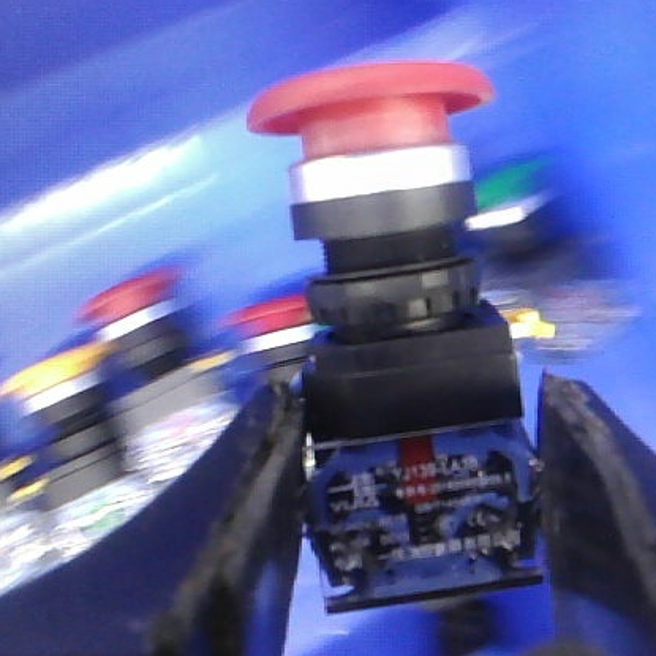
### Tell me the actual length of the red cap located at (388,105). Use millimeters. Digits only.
36

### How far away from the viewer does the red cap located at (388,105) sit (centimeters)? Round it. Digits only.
10

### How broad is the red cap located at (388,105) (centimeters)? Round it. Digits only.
1

